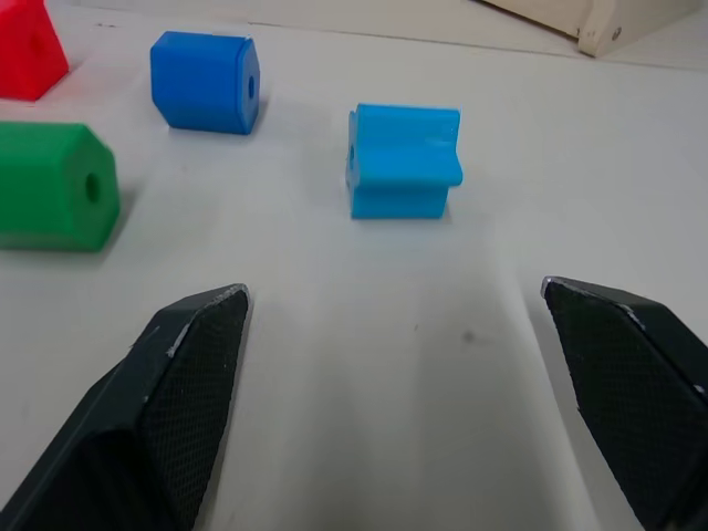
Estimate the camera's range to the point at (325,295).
0.115 m
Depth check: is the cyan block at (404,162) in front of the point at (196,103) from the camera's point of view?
yes
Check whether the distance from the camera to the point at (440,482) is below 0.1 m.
yes
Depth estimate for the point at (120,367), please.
0.063 m
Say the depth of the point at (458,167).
0.124 m
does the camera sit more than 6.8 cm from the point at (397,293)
yes
